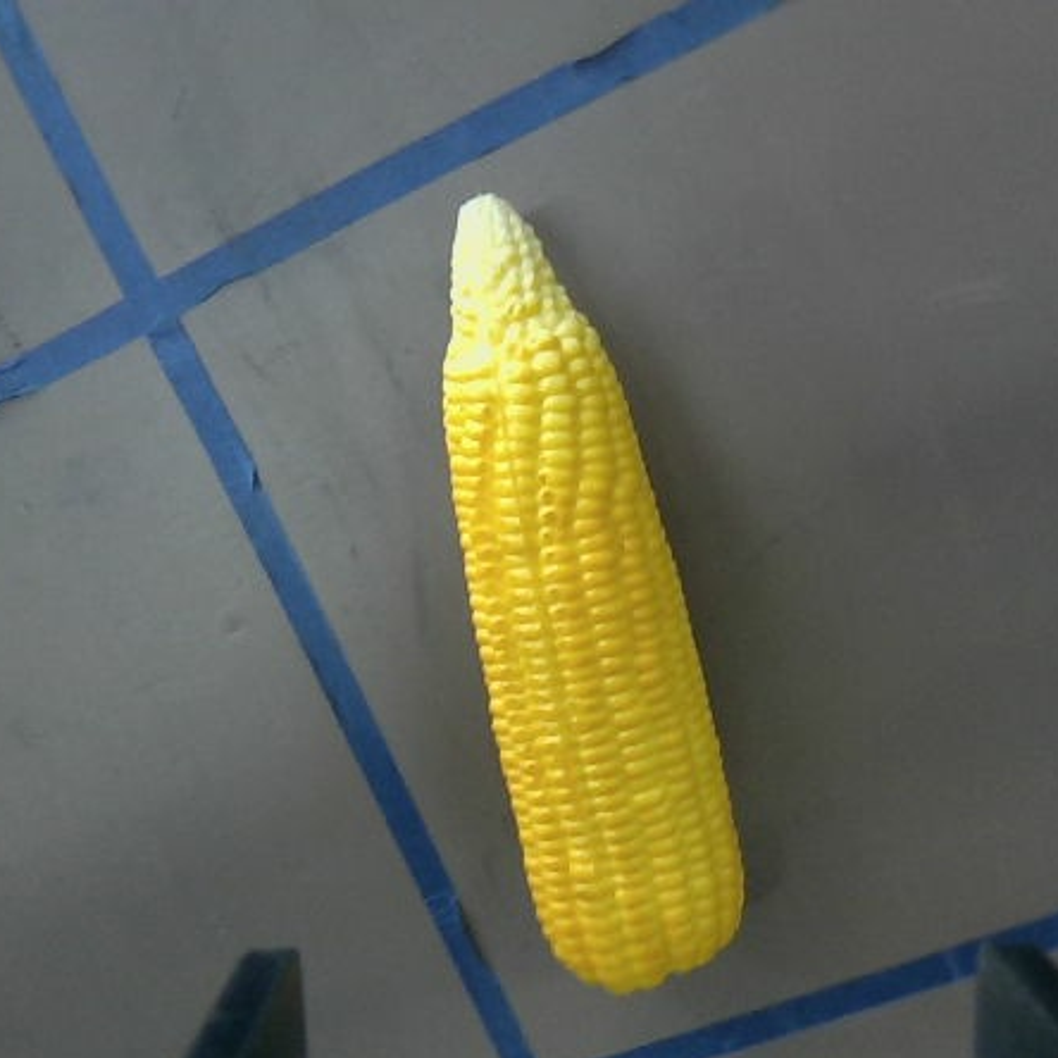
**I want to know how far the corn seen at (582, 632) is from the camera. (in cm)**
23.8

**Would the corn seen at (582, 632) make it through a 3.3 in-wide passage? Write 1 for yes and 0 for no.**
1

